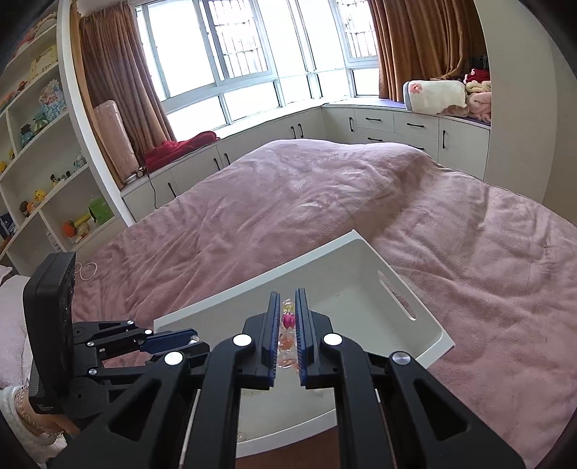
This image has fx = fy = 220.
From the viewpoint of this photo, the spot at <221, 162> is 141 cm away.
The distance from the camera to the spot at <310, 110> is 170 cm.
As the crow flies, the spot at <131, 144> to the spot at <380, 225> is 172 cm.
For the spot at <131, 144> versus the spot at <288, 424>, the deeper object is the spot at <131, 144>.
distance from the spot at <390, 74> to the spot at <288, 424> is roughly 222 cm
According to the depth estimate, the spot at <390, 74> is 138 cm from the camera.
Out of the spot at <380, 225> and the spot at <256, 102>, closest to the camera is the spot at <380, 225>.
